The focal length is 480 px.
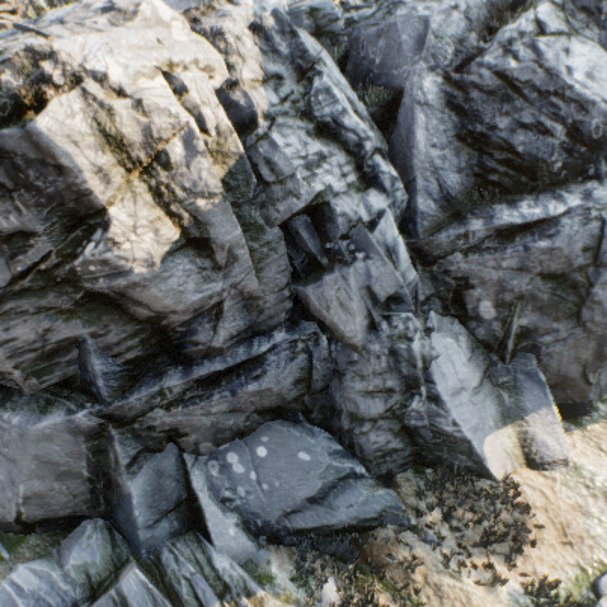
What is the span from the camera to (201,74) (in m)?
6.95

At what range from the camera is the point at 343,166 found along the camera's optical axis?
8.18 meters

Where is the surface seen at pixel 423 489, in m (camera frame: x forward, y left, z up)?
(8.65, -2.22, -3.49)

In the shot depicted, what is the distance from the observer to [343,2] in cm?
1090

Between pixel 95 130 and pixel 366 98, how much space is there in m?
5.15

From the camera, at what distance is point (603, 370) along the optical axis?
10.8 meters

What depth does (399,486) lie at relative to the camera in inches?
345

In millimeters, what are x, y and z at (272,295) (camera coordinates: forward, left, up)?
(7938, 518, 86)

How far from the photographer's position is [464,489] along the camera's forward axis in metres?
8.77

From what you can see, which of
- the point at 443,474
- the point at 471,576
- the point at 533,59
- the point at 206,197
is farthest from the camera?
the point at 533,59

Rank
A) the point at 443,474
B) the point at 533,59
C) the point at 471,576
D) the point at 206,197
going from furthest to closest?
the point at 533,59 → the point at 443,474 → the point at 471,576 → the point at 206,197

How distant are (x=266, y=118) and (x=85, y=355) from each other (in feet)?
14.3

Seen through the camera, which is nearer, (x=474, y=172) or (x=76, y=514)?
(x=76, y=514)

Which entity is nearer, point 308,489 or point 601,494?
point 308,489

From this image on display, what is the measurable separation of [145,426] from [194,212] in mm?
3510

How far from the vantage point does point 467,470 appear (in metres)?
8.95

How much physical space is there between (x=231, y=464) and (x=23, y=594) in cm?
385

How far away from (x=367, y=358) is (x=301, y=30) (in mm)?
5678

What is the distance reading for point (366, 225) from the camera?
809 centimetres

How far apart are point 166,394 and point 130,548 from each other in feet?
9.36

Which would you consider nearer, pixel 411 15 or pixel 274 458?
pixel 274 458

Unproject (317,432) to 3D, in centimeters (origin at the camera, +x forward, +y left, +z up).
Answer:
(848, -25, -236)

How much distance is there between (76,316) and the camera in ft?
22.4
